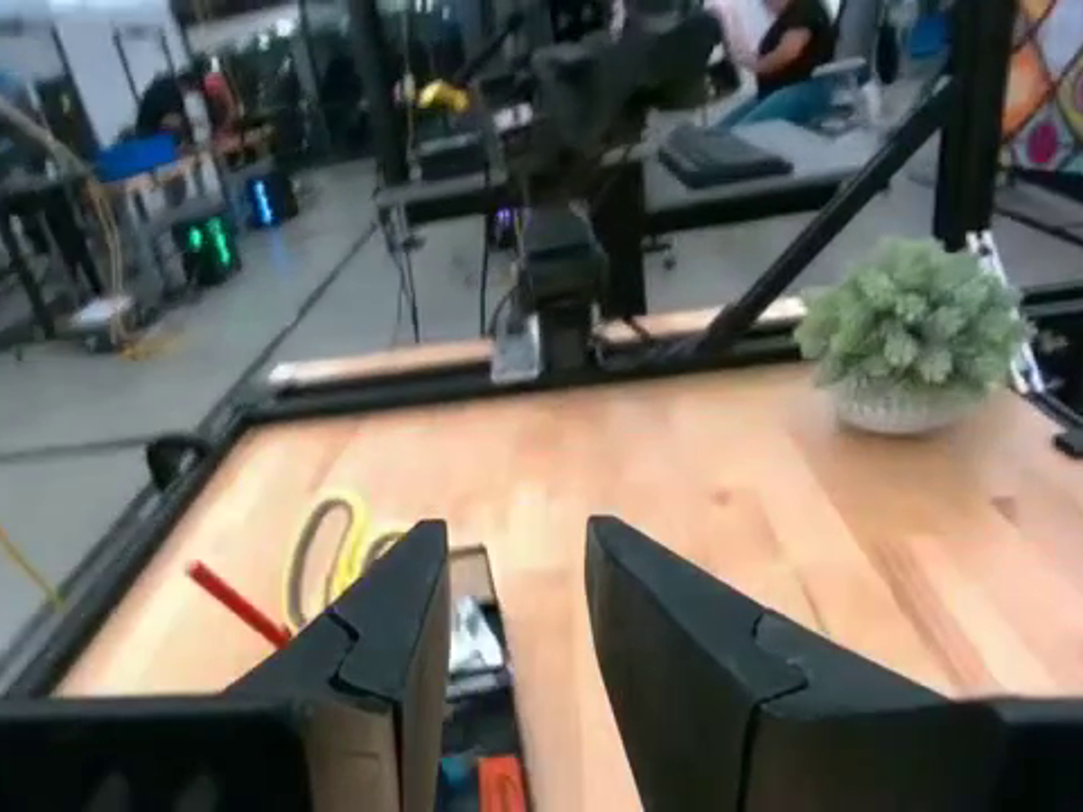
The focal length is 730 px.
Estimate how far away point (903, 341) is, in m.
0.498
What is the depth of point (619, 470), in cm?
60.2
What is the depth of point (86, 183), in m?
3.972
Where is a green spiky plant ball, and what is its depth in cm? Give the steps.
Pixel: (917, 330)
Edge pixels: (905, 393), (921, 240)
Size in pixels = sqrt((921 - 905)^2 + (393 - 240)^2) = 154 px
Actual size ≈ 11.3 cm
Distance from the camera = focal length * actual size / size in pixels = 730 * 11.3 / 154 = 53.6 cm
